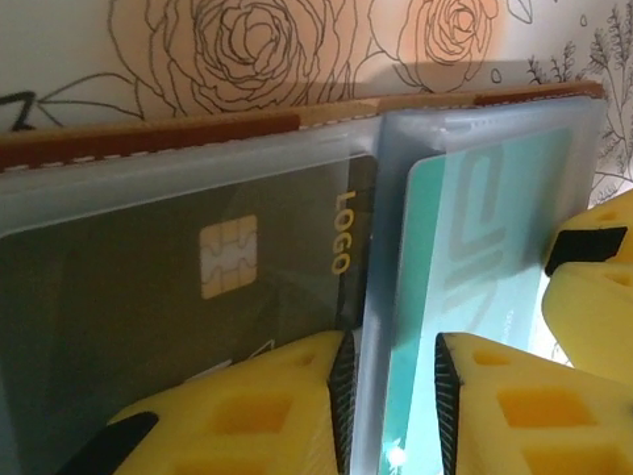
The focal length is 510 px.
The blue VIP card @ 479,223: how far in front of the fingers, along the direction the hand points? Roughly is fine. 2 cm.
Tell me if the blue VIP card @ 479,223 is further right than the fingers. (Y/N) Y.
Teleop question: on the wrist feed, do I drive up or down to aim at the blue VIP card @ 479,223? Up.
